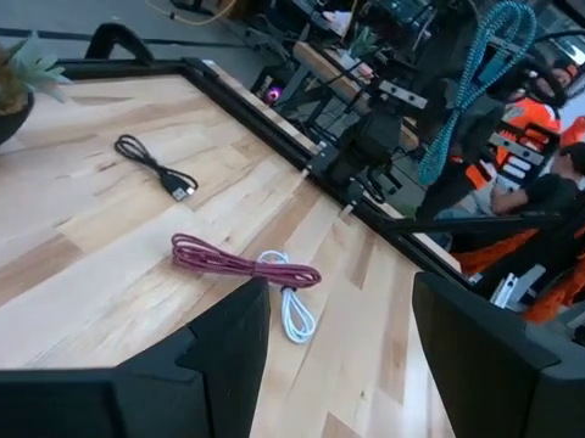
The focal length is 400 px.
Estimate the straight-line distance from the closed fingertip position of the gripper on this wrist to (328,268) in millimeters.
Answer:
461

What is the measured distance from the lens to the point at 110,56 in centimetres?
65.7

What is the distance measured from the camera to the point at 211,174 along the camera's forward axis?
0.564 m

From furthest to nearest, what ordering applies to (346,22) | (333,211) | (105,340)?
(346,22)
(333,211)
(105,340)

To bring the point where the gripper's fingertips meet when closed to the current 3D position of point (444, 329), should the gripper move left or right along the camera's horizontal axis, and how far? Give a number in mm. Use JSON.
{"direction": "right", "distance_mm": 20}

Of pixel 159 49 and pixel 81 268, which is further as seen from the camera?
pixel 159 49

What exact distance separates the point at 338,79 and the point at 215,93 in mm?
1271

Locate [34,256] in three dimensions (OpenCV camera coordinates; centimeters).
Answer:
(-20.6, 3.0, 31.9)

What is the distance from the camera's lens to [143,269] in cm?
37.2

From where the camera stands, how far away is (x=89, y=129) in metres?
0.475

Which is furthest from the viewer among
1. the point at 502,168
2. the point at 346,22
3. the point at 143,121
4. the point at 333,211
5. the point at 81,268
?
the point at 346,22

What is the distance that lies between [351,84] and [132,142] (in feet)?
5.166

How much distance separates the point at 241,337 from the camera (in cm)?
7.5

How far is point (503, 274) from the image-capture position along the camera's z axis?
28.75 inches

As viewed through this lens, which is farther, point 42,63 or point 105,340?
point 42,63

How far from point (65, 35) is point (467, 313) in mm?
2794

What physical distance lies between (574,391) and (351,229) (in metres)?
0.662

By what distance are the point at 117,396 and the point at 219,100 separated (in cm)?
77.8

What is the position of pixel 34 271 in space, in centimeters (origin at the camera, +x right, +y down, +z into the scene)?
(-19.9, 4.1, 30.9)

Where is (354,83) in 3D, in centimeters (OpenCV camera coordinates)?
(29.9, -65.8, 190.7)

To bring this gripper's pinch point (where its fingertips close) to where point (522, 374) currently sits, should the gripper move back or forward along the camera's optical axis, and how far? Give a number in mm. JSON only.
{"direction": "back", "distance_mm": 50}

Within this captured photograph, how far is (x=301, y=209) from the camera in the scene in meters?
0.650

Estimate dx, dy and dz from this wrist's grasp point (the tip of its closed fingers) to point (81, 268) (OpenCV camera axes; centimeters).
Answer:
(-19.1, 2.1, 22.5)

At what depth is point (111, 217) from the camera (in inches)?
15.61

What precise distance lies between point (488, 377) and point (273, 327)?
361mm

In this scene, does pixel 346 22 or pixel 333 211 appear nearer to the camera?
pixel 333 211

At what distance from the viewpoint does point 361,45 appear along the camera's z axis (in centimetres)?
213.6
